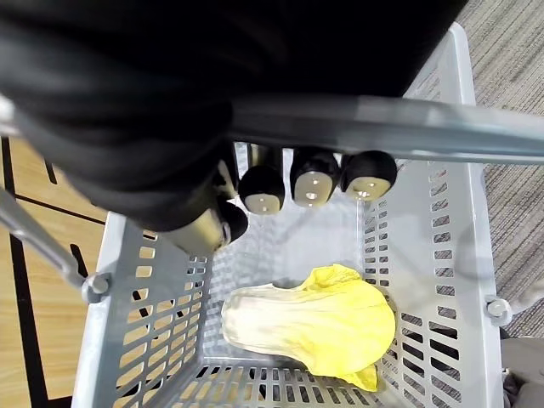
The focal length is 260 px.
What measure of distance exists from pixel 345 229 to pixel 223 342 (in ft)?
0.689

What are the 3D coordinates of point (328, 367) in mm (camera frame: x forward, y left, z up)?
(259, -64, -155)

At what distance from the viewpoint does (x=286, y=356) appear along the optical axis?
295 millimetres

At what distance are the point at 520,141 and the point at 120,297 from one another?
202 mm

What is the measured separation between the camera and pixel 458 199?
18.0 cm

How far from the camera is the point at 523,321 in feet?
1.741

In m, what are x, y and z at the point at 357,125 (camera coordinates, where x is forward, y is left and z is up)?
(0.069, -0.025, 0.024)

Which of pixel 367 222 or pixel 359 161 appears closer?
pixel 359 161

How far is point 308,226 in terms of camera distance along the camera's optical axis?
1.125 feet

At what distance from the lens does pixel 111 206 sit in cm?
6.4

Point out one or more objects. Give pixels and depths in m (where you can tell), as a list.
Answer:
- basket handle (383, 127): 0.069 m
- grey basket (161, 280): 0.218 m
- yellow leafy vegetable (314, 327)

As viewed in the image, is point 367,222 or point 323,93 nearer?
point 323,93

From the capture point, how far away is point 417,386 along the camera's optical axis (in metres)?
0.215

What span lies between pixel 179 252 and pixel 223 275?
9.6 centimetres

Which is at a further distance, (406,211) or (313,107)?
(406,211)

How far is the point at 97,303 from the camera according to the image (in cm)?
15.0

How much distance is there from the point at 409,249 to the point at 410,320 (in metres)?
0.064

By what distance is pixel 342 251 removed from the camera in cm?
33.5
